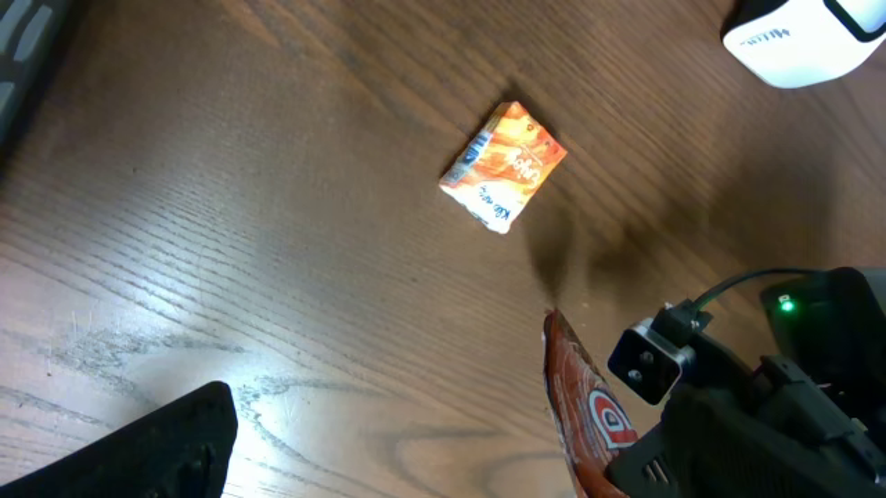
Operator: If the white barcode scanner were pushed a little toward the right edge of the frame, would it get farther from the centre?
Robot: Yes
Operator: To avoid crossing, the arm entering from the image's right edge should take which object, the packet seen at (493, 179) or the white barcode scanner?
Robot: The white barcode scanner
